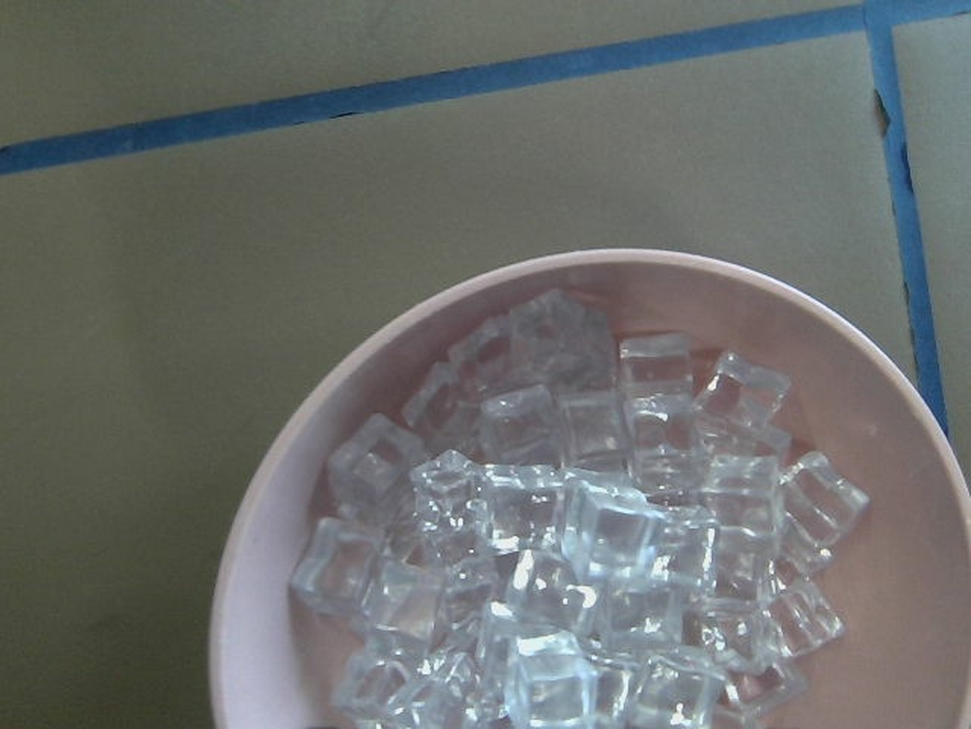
### Ignore everything else; how wide is the ice located at x=331, y=576? In metres, please.
0.021 metres

